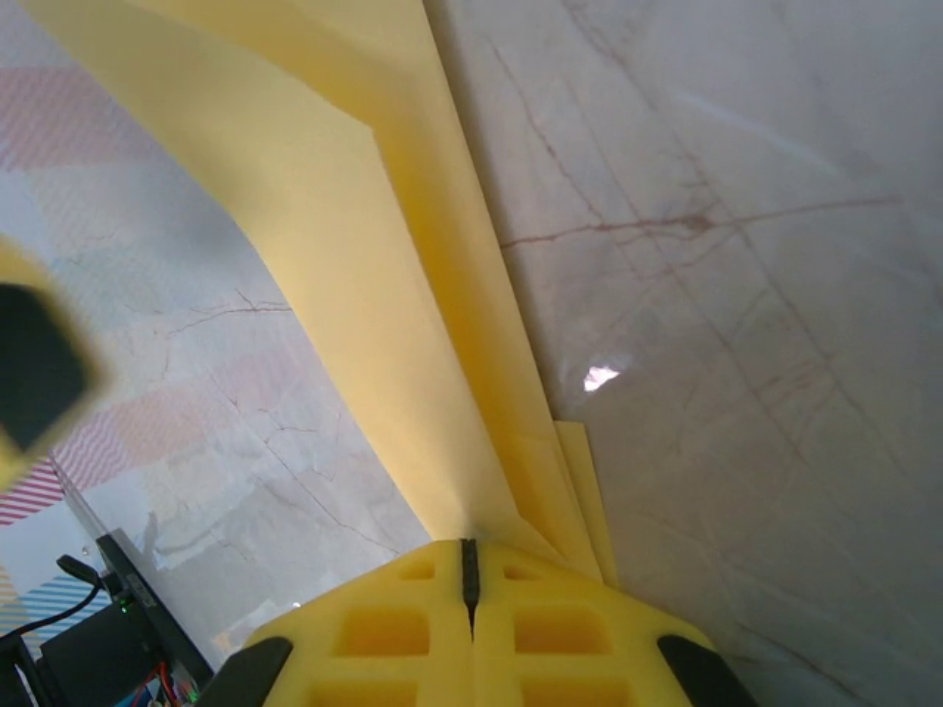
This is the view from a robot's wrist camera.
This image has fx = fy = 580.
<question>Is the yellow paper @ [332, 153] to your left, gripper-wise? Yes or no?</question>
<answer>yes</answer>
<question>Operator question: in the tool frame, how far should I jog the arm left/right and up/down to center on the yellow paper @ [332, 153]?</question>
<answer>left: 2.0 cm, up: 6.2 cm</answer>
